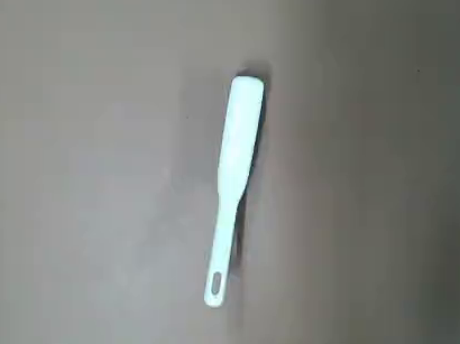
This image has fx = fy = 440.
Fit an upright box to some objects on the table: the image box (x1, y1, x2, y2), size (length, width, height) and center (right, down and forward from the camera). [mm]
- white plastic spatula: [204, 76, 264, 307], [268, 40, 78], [0, 21, 539] mm

